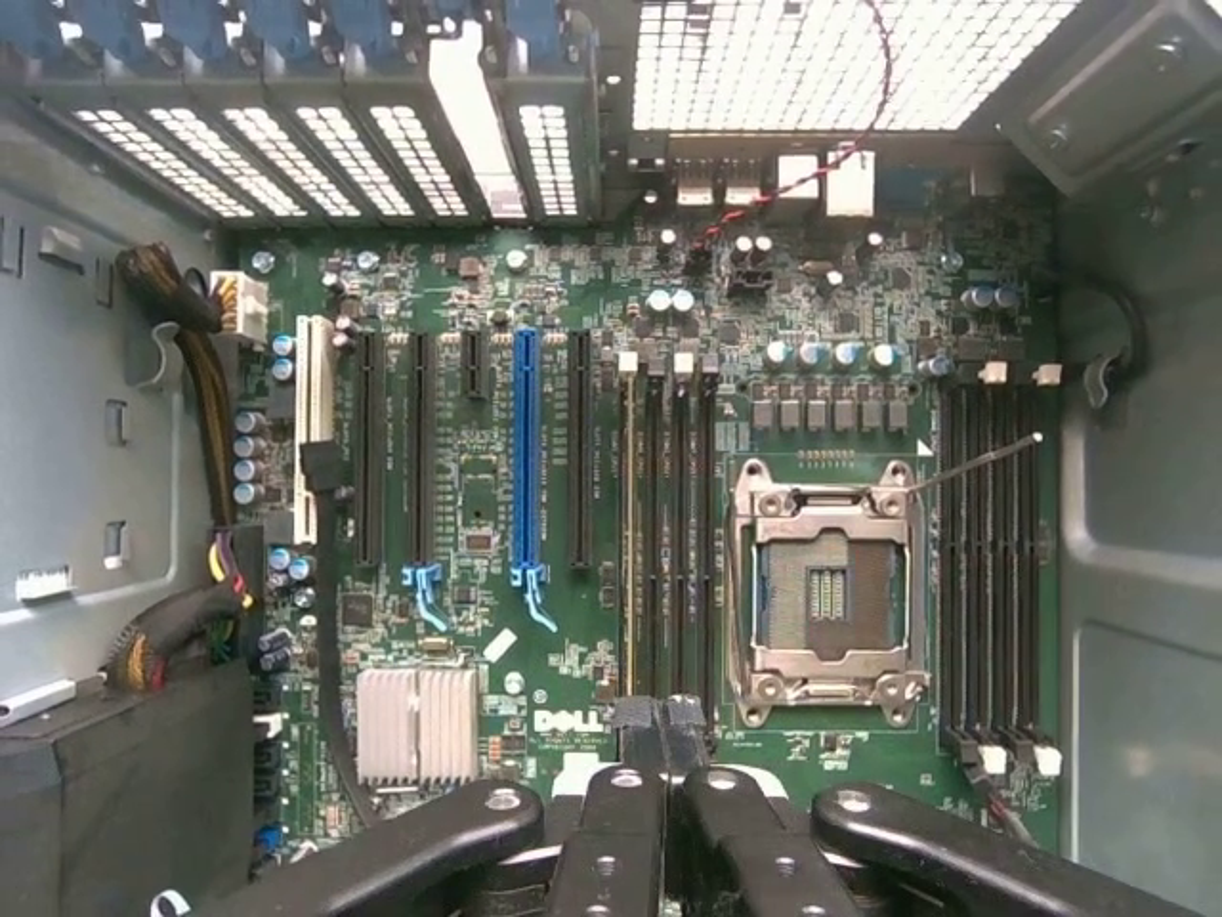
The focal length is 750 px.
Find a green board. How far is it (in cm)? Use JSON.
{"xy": [587, 281], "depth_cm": 29.5}
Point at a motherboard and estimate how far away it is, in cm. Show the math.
Position in the image: (642, 367)
Edges: (247, 516), (1055, 514)
Size in pixels = √((1055 - 247)² + (516 - 514)²) = 808 px
Physical size ≈ 31.6 cm
Distance = focal length × physical size / size in pixels = 750 × 31.6 / 808 = 29.3 cm
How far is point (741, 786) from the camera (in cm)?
11.3
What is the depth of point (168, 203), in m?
0.261
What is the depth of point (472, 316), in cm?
29.5
